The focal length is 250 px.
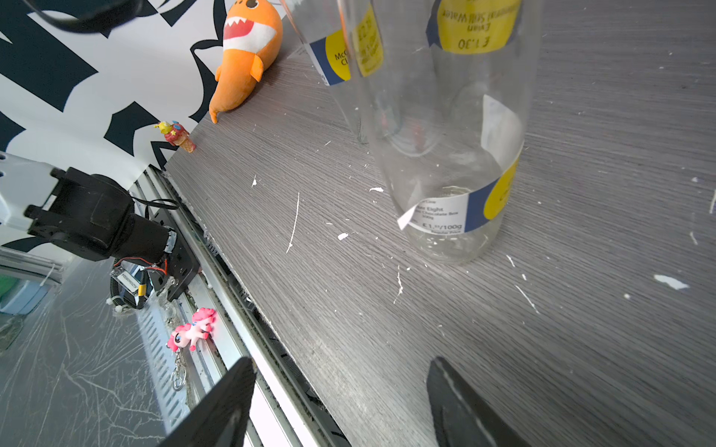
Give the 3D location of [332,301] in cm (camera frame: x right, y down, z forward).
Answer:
(-1.2, 6.7, 23.6)

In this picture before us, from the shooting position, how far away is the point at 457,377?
3.11 inches

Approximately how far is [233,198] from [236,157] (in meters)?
0.084

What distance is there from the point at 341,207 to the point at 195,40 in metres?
0.574

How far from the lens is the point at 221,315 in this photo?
294mm

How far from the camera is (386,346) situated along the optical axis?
0.651 feet

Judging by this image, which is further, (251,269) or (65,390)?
(65,390)

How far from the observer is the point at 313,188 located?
1.012 feet

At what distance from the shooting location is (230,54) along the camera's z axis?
457 mm

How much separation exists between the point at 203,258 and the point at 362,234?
0.243m

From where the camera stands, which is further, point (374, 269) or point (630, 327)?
point (374, 269)

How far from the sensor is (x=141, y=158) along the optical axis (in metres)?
0.583

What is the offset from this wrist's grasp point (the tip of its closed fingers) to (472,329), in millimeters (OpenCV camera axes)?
(90, 18, 81)

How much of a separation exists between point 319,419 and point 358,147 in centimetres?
25.7

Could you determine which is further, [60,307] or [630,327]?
[60,307]

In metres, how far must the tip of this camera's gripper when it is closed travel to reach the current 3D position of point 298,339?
0.156

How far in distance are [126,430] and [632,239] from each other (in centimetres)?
49.7

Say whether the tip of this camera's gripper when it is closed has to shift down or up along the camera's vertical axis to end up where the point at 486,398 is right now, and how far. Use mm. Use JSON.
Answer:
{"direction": "down", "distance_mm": 52}

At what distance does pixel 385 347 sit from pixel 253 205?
0.250m

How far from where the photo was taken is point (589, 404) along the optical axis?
13.8 centimetres

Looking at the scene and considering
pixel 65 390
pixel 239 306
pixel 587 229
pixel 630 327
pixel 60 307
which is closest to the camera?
pixel 630 327

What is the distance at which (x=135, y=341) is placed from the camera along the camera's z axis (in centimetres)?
34.4

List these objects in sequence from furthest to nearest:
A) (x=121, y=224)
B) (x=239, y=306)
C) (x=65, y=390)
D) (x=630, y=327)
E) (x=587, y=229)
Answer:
(x=65, y=390) → (x=121, y=224) → (x=239, y=306) → (x=587, y=229) → (x=630, y=327)

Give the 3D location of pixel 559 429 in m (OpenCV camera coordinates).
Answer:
(0.120, 0.106, 0.139)

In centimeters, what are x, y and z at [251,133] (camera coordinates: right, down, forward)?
(-16.2, -14.9, 43.5)

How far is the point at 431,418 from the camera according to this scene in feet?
0.548

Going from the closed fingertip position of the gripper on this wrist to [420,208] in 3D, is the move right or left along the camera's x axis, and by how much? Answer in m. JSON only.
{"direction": "right", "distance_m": 0.041}
